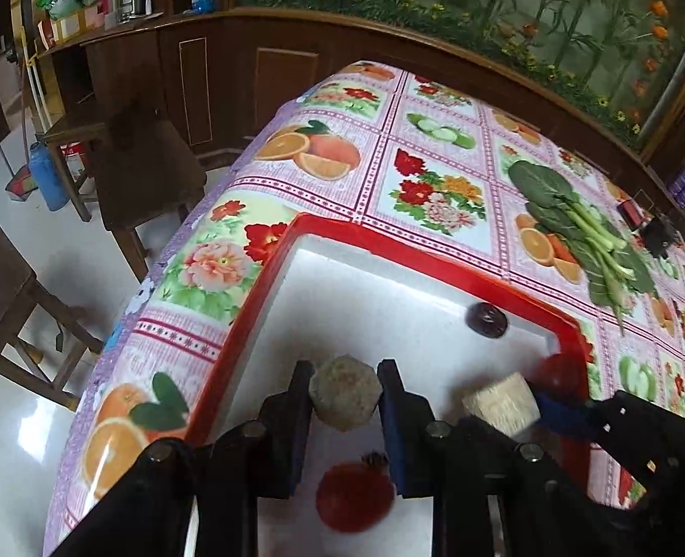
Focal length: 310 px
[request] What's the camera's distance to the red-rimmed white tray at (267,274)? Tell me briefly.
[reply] Approximately 14.4 centimetres.
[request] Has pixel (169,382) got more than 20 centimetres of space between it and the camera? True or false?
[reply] False.
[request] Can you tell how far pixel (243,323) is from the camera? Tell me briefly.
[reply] Somewhere near 13.0 centimetres.
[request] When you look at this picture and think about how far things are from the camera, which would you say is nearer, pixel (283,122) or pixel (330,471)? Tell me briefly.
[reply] Pixel (330,471) is in front.
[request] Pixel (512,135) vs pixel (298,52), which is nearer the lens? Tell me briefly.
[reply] That's pixel (512,135).
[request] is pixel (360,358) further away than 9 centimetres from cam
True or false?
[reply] True.
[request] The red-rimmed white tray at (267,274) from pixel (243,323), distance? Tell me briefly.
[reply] My estimate is 2.7 centimetres.
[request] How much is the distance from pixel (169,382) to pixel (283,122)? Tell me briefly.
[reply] Roughly 25.4 centimetres.
